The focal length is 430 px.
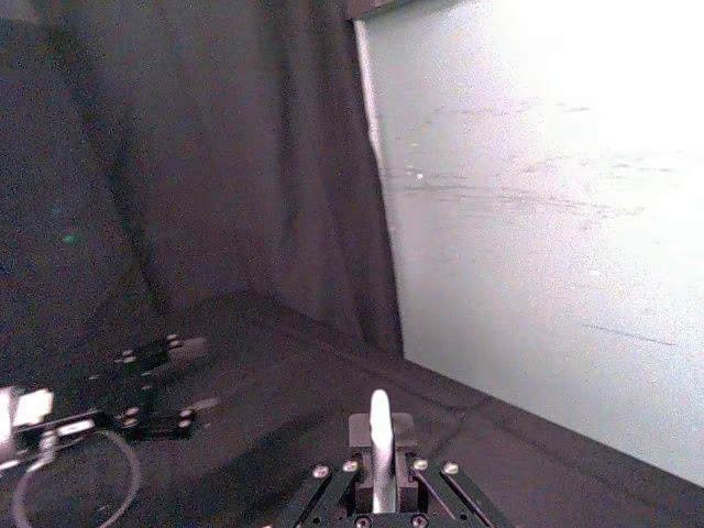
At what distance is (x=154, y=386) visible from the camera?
1.257 feet

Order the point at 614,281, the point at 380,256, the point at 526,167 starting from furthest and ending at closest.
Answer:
the point at 380,256, the point at 526,167, the point at 614,281

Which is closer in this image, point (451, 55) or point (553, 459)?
point (553, 459)

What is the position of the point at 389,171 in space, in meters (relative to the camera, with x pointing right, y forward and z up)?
(0.080, 0.897, 0.194)

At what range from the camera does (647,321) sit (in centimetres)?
62.0

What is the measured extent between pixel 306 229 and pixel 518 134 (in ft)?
1.486

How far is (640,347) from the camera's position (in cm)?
63.9

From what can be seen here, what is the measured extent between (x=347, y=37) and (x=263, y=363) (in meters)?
0.609

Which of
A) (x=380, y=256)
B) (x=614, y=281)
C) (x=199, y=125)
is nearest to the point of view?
(x=614, y=281)

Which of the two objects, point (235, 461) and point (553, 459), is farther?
point (235, 461)

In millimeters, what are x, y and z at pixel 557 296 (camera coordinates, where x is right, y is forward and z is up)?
(339, 710, -52)

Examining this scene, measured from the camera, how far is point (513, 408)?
44.5 cm

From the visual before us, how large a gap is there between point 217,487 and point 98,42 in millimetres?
676

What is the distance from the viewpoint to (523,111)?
65.3 centimetres

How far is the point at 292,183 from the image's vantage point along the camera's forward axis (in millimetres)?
882

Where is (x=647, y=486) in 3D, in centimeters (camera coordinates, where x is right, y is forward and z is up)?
(23.5, 34.0, -17.6)

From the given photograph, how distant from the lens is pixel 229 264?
0.890 m

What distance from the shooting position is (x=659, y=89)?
0.524m

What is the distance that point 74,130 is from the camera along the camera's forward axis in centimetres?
68.1

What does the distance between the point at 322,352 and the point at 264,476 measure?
8.61 inches

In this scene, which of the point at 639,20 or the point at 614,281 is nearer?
the point at 639,20

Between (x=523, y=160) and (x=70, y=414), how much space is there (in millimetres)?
662

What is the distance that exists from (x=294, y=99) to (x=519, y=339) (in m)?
0.621
